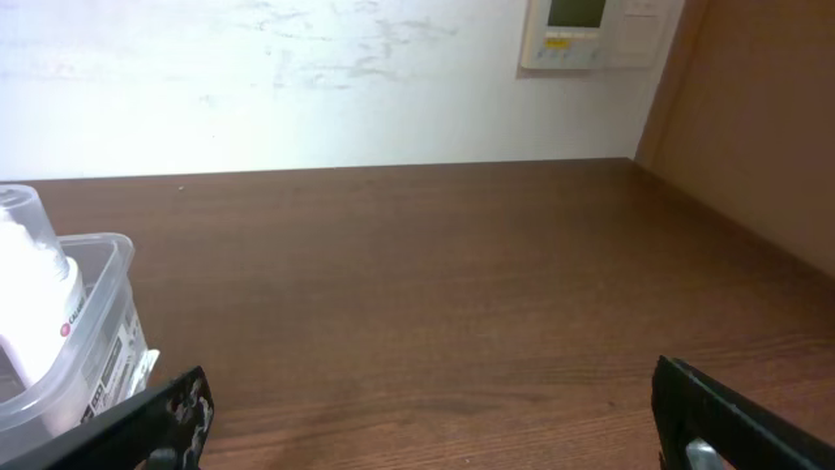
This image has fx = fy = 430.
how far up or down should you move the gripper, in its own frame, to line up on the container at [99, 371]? You'd move 3.2 inches down.
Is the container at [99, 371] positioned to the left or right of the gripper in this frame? Left, no doubt.
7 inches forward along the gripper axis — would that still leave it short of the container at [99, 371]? No
